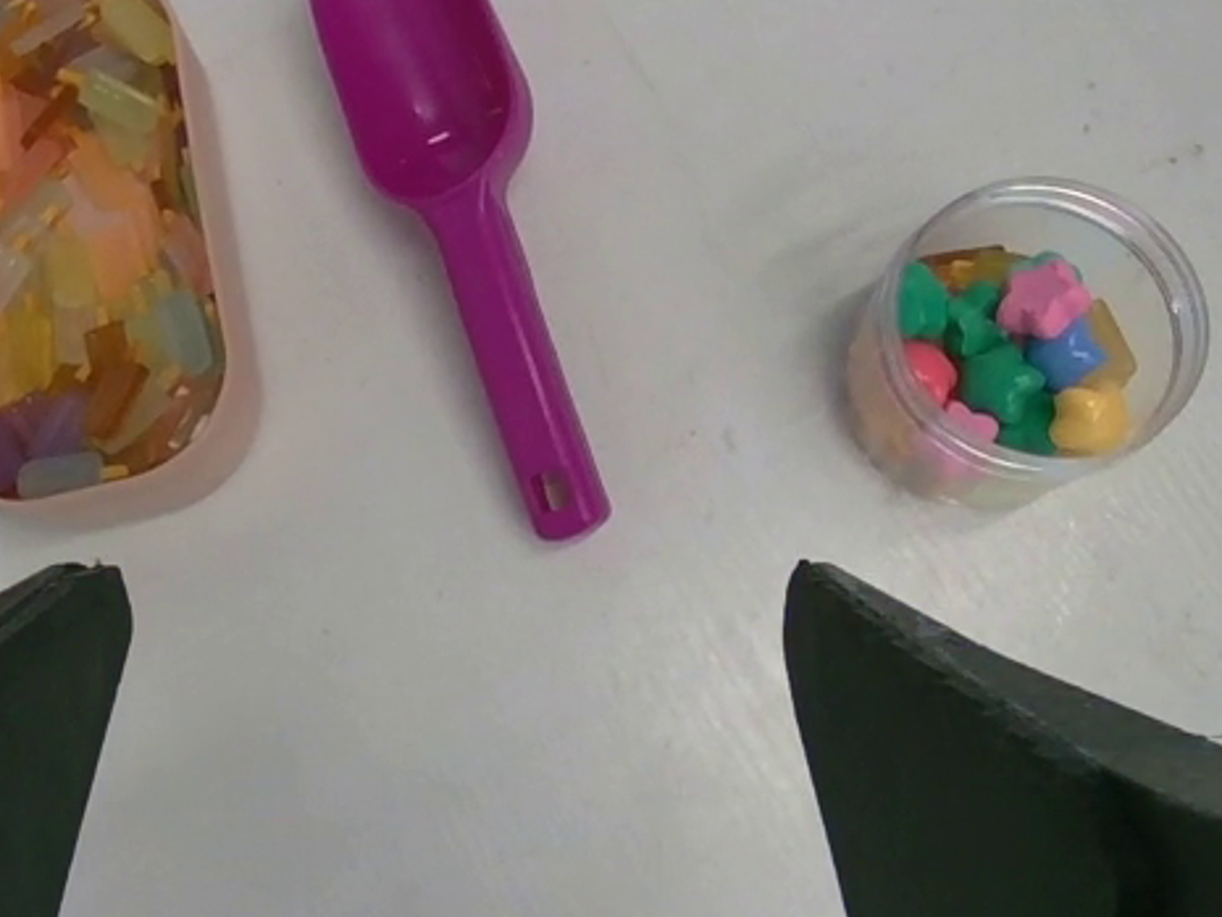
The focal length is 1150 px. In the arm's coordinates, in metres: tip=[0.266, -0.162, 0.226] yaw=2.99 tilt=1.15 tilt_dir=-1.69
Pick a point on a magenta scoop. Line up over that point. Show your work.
Magenta scoop: pixel (432, 90)
Spot straight below the gripper: (508, 699)
Error right in the image ≈ -0.021 m
Error up in the image ≈ 0.189 m
Image right, in the arm's axes = (cos(yaw), sin(yaw)) = (cos(2.99), sin(2.99)) = (-0.989, 0.151)
Image up, in the arm's axes = (-sin(yaw), cos(yaw)) = (-0.151, -0.989)
Move = error right * image right + error up * image up = -0.021 * (-0.989, 0.151) + 0.189 * (-0.151, -0.989) = (-0.008, -0.190) m
New position = tip + move = (0.266, -0.162) + (-0.008, -0.190) = (0.258, -0.352) m
Length of the move = sqrt((-0.008)^2 + (-0.190)^2) = 0.190 m
Lined up before moving (within 0.02 m)? 0.190 >= 0.02, so no
